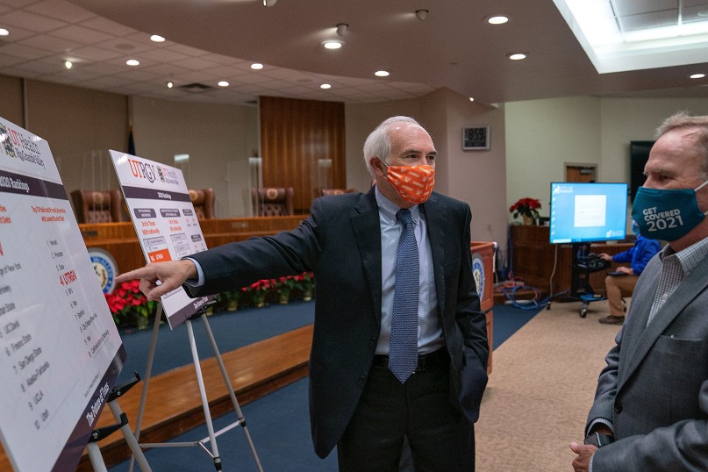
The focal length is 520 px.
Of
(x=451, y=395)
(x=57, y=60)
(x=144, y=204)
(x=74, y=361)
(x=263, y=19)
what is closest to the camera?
(x=74, y=361)

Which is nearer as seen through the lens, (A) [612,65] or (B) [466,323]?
(B) [466,323]

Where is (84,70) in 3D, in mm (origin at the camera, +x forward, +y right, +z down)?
(8393, -4279, -2636)

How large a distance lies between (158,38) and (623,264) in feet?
22.1

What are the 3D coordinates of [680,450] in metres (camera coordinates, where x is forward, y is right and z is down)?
(1.01, 0.64, 0.42)

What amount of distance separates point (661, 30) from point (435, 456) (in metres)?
6.10

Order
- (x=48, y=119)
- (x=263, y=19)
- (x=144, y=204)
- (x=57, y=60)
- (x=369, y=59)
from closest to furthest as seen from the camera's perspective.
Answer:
1. (x=144, y=204)
2. (x=263, y=19)
3. (x=369, y=59)
4. (x=57, y=60)
5. (x=48, y=119)

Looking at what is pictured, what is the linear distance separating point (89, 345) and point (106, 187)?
8754 mm

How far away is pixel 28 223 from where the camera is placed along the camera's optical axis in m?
1.04

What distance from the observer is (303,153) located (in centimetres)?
1134

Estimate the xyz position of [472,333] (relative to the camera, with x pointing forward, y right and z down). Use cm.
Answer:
(176, 40, 33)

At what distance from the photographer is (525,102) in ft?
32.4

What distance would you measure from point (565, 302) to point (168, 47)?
21.4 feet

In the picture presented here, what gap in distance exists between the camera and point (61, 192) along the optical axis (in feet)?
4.40

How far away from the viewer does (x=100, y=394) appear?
1.18m

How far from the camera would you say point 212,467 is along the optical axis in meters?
2.93

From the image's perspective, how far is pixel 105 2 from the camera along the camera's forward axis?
13.2 feet

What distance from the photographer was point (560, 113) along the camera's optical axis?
33.3 feet

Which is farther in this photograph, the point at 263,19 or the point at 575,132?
the point at 575,132

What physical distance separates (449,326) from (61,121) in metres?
10.0

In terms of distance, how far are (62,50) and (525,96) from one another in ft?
21.6

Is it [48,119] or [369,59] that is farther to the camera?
[48,119]

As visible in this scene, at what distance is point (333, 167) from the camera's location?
11625mm
